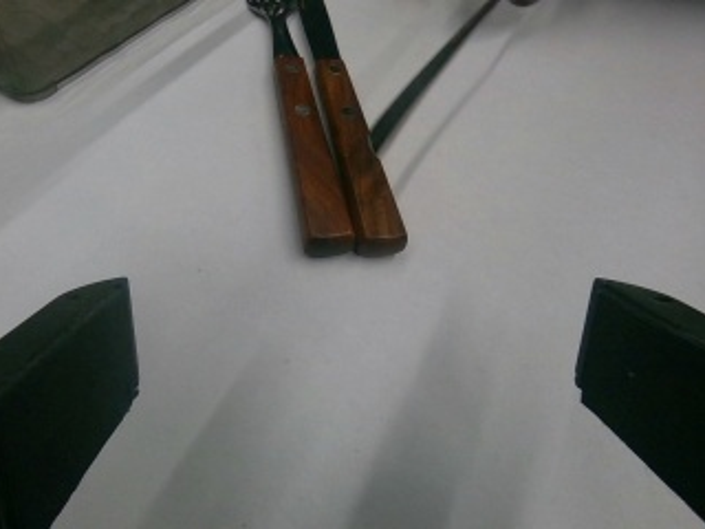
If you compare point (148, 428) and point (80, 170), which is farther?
point (80, 170)

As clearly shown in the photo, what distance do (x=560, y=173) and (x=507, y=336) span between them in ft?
0.278

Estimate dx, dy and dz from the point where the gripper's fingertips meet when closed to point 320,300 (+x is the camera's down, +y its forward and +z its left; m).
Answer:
(0.004, 0.033, 0.010)

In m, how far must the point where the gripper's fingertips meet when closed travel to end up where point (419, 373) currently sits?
0.039

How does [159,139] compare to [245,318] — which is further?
[159,139]

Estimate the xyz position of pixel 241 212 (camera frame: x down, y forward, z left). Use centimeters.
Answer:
(-1.8, 16.0, 3.8)

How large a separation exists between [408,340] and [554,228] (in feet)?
0.252

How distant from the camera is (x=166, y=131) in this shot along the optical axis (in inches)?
6.92

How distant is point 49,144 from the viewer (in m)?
0.163

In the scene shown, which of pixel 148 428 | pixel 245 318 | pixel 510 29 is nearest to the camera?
pixel 148 428

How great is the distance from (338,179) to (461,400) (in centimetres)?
7.9

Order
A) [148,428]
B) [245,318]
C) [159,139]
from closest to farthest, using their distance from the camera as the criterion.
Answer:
[148,428] < [245,318] < [159,139]

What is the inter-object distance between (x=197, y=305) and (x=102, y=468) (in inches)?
1.92

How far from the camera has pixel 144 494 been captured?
0.354ft

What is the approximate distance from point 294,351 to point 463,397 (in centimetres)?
4.9

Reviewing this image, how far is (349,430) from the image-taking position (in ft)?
0.412

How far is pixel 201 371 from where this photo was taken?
5.01 inches

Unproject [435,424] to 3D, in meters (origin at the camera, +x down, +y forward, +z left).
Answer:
(0.043, 0.131, -0.022)

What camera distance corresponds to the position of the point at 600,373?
8.5 cm

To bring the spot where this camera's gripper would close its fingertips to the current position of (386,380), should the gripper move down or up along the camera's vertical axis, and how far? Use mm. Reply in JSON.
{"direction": "down", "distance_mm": 25}

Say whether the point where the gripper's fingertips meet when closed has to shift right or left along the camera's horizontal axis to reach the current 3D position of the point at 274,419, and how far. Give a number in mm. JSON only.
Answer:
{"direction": "left", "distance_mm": 21}

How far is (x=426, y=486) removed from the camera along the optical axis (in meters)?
0.122

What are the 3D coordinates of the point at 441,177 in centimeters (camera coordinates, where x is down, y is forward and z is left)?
(-3.3, 18.7, -3.4)

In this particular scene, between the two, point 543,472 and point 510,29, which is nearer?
point 543,472

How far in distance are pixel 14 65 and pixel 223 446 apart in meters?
0.152

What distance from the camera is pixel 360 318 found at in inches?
5.73

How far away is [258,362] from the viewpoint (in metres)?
0.132
